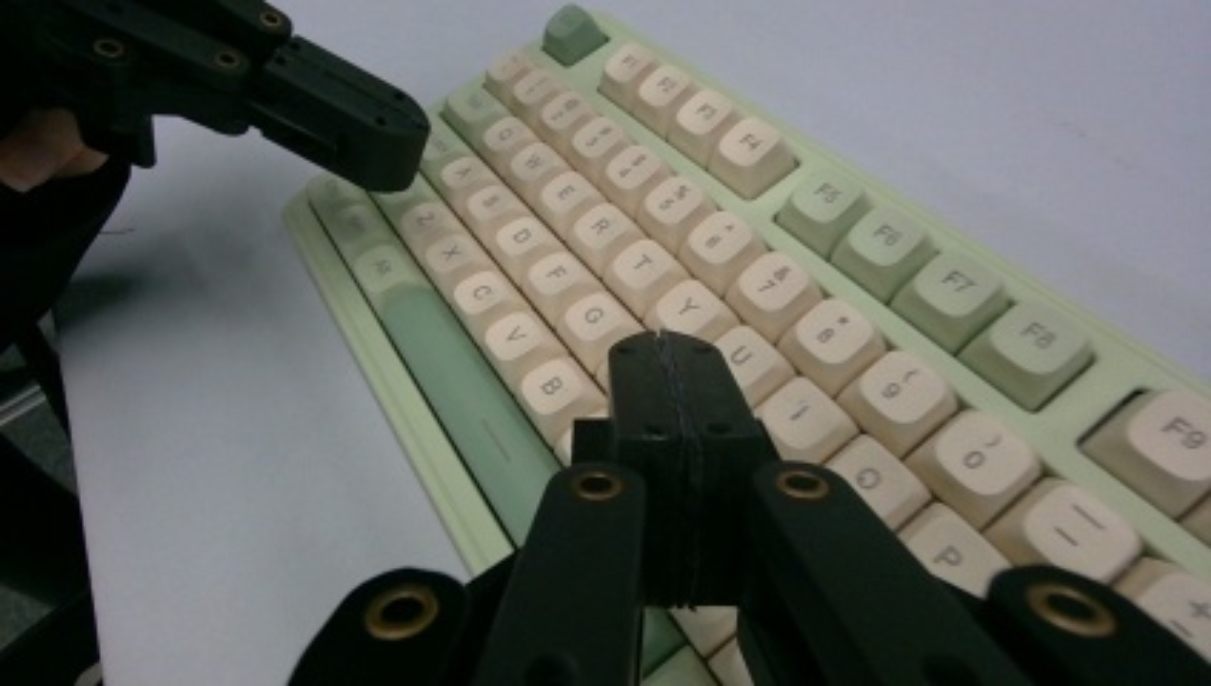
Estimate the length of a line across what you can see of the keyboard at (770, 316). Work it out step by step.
Actual span ≈ 22.4 cm
Endpoints: (309, 263), (1166, 363)
Span in pixels = √((1166 - 309)² + (363 - 263)²) = 863 px
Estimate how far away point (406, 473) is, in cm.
17.6
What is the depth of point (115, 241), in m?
0.26
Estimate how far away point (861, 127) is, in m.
0.22
